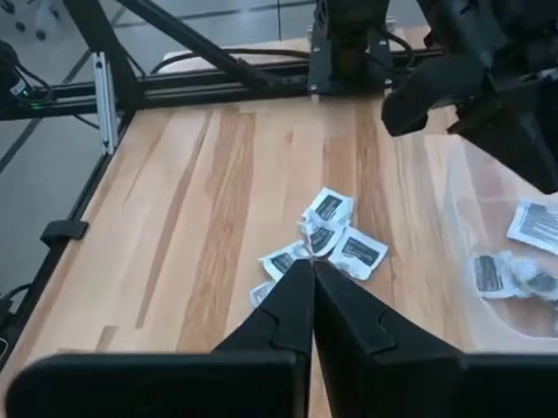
**I need to know which is nearer the camera, the surface at (442,144) or the surface at (277,24).**
The surface at (442,144).

**Can you tell if the surface at (330,150) is closer to the camera than the surface at (405,258)?**
No.

**Please report the distance between the lens and the surface at (531,102).**
243 millimeters.

**Estimate the camera's range to the surface at (263,347).**
60 millimeters.

**distance from the surface at (459,131) to the surface at (330,150)?**
235 millimeters.

